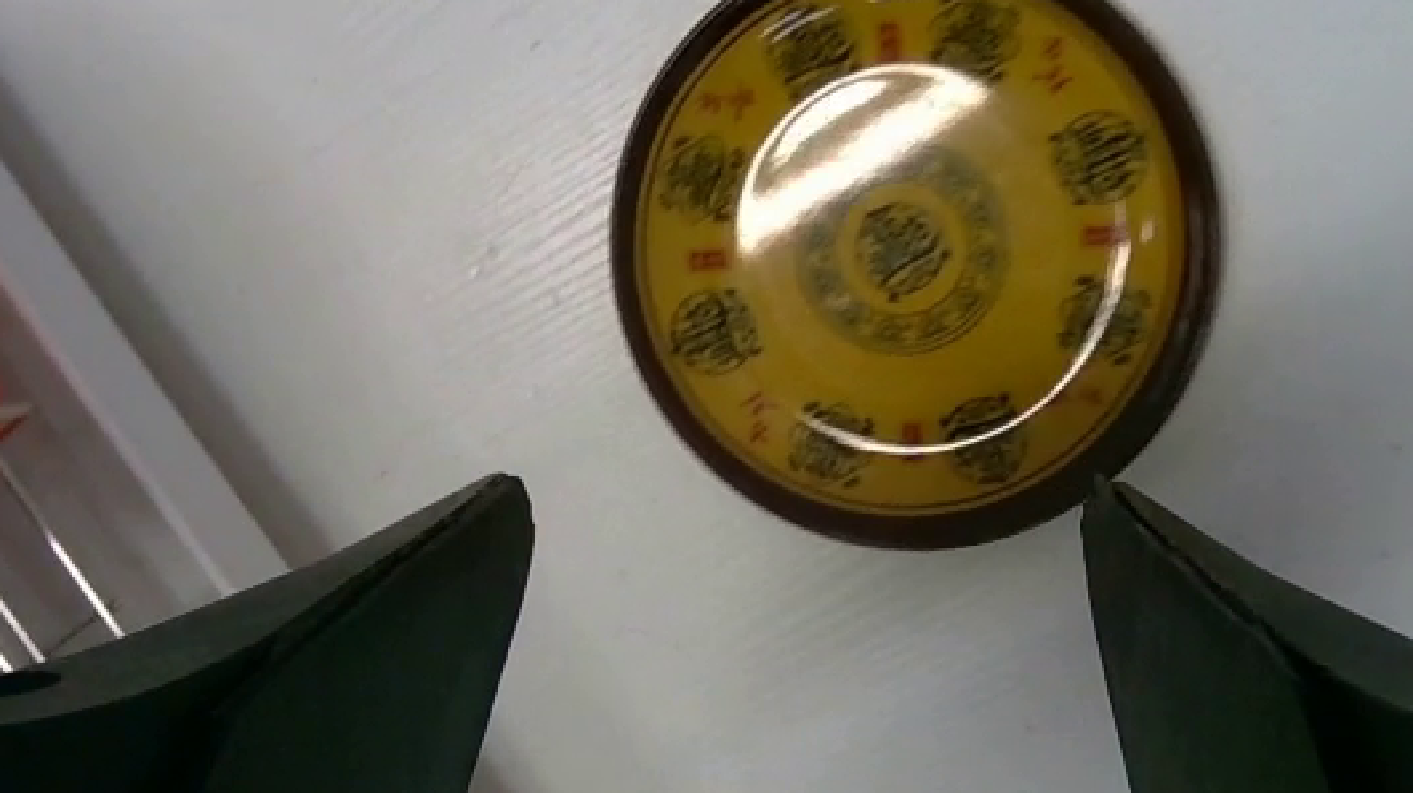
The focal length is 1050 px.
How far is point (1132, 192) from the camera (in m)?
0.26
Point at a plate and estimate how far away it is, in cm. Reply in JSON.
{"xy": [916, 243], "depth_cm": 26.8}
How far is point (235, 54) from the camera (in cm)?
29.0
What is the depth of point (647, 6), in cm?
27.2
